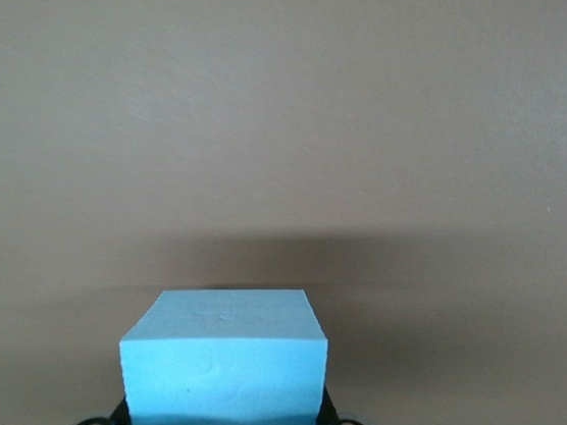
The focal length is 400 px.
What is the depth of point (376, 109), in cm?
19.2
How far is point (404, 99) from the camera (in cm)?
19.1
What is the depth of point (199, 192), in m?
0.20
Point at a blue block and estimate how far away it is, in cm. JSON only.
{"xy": [224, 366], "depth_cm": 11.8}
